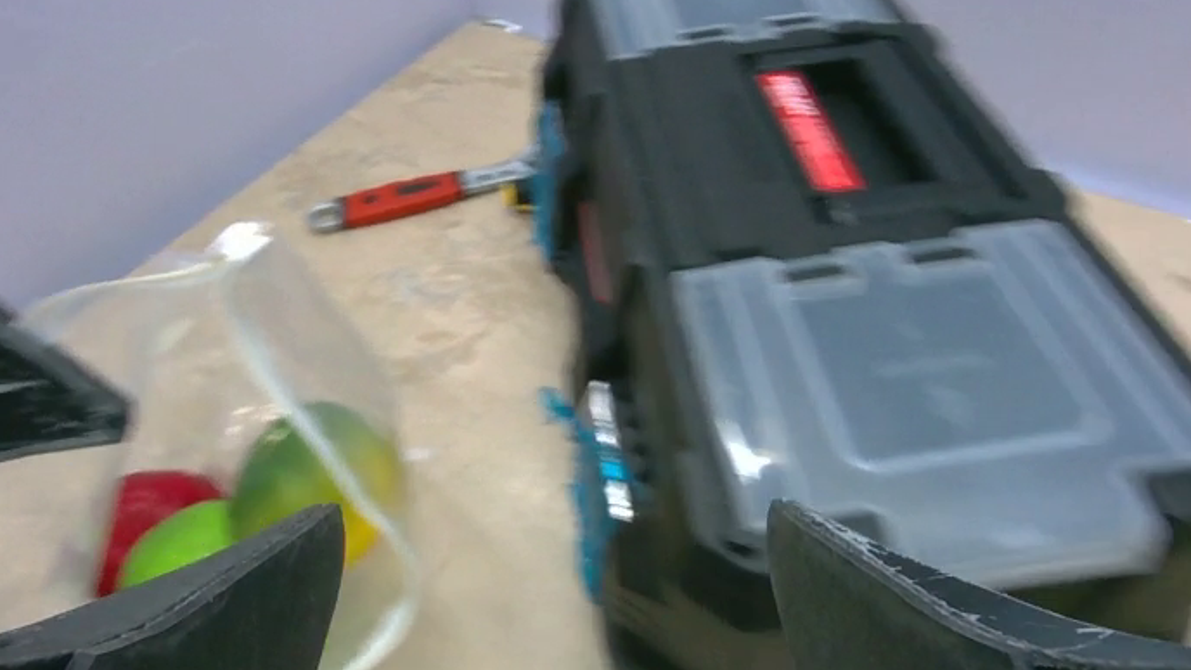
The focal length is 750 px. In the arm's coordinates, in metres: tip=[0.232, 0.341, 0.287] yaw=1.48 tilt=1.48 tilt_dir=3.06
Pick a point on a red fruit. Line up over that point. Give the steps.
Red fruit: at (154, 492)
Spot straight below the gripper: (582, 643)
Offset right in the image ≈ -0.208 m
Offset up in the image ≈ 0.115 m
Image right, in the arm's axes = (cos(yaw), sin(yaw)) = (cos(1.48), sin(1.48)) = (0.091, 0.996)
Image up, in the arm's axes = (-sin(yaw), cos(yaw)) = (-0.996, 0.091)
Move = offset right * image right + offset up * image up = -0.208 * (0.091, 0.996) + 0.115 * (-0.996, 0.091) = (-0.133, -0.197) m
Target = tip + move = (0.232, 0.341) + (-0.133, -0.197) = (0.099, 0.144) m
Length of the move = sqrt((-0.133)^2 + (-0.197)^2) = 0.238 m
Already lined up (within 0.02 m)? 0.238 >= 0.02, so no
